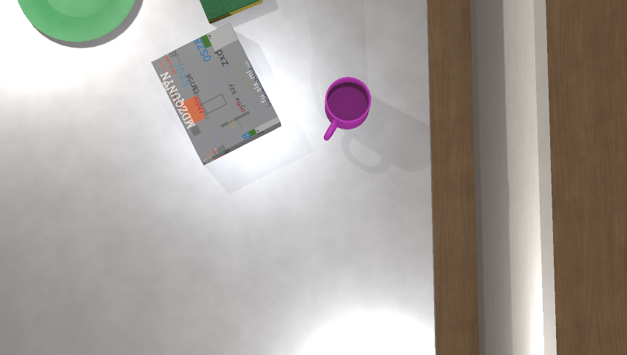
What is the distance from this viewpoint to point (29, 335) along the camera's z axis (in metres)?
2.75

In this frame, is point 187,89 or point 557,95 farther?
point 557,95

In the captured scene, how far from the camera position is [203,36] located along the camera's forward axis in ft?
8.99

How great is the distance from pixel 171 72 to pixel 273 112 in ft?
0.63

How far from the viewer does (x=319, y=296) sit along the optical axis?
2756 millimetres

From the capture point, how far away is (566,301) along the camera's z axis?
3459mm

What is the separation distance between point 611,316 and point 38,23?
146.0 cm

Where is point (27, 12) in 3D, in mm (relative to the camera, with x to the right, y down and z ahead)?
(-513, -297, 2787)

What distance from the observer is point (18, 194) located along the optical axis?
277.3 cm

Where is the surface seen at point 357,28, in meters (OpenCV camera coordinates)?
(0.079, -0.269, 2.802)

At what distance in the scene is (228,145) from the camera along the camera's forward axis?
8.926ft

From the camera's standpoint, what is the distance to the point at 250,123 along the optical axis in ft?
8.94

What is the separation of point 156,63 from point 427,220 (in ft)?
1.82

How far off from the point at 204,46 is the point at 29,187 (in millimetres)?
403

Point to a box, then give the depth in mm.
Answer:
(217, 94), 2729 mm

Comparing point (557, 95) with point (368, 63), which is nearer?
point (368, 63)

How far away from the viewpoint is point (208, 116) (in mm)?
2725

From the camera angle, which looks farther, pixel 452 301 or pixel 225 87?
pixel 452 301
